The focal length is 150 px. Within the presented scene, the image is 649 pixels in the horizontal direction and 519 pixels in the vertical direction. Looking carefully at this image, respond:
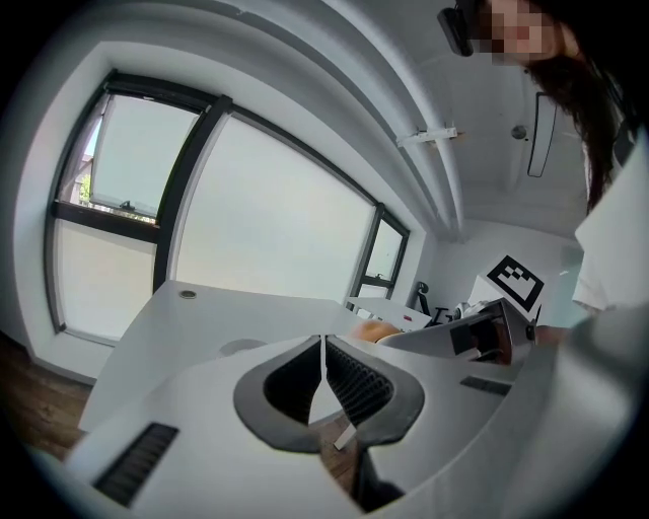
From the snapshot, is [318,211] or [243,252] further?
[318,211]

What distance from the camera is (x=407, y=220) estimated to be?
5.907 feet

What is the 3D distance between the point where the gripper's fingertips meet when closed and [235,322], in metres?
0.428

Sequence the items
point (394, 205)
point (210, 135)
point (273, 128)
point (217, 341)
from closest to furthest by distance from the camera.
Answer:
point (217, 341), point (210, 135), point (273, 128), point (394, 205)

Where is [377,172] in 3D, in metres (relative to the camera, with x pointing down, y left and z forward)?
(-0.674, -0.412, 1.063)

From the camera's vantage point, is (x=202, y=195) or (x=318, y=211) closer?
(x=202, y=195)

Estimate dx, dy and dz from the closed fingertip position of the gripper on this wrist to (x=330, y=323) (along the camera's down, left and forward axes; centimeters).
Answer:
(21.9, -1.5, 50.6)

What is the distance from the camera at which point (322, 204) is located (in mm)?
1246

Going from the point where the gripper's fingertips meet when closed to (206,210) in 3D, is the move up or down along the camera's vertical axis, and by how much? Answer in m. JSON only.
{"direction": "up", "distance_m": 0.347}

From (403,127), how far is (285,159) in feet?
2.736

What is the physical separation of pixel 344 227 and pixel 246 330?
124.3cm

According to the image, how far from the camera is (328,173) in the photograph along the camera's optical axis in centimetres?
120.5

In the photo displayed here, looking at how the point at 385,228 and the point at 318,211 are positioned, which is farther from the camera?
the point at 385,228

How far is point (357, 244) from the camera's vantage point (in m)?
1.612

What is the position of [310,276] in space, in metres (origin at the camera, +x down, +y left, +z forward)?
(0.149, 0.122, 1.330)

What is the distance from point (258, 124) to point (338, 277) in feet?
4.697

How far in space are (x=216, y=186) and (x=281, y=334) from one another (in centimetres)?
91.1

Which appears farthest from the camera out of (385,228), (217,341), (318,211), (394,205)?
(385,228)

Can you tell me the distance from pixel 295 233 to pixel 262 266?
350 millimetres

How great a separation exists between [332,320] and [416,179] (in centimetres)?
151.5

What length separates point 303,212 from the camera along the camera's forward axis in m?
1.156

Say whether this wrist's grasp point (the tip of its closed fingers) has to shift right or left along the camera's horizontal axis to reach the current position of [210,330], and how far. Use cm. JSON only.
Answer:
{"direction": "left", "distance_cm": 30.4}

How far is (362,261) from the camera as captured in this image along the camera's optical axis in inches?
64.14

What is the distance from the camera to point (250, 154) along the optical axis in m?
0.827

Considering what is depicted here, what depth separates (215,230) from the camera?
32.21 inches

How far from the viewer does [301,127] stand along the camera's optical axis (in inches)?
31.01

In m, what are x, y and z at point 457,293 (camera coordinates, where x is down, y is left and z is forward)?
(0.600, -2.332, 2.155)
